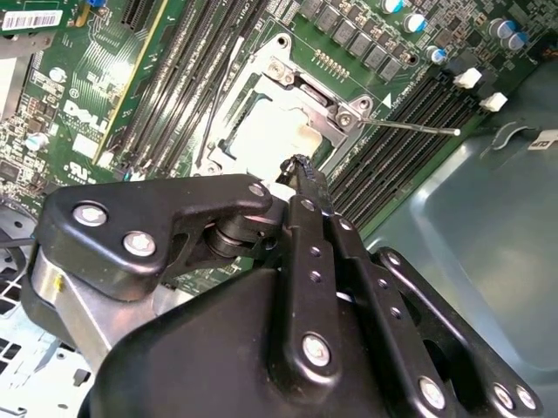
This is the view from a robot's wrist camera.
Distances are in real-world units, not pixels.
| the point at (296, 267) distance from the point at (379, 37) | 14.6 centimeters |
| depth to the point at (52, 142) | 21.0 centimeters |
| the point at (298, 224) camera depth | 10.4 centimeters |
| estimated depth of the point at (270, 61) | 18.0 centimeters |
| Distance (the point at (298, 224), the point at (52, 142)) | 18.4 centimeters |
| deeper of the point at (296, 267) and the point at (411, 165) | The point at (411, 165) |
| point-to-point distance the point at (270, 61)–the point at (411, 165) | 10.3 centimeters |
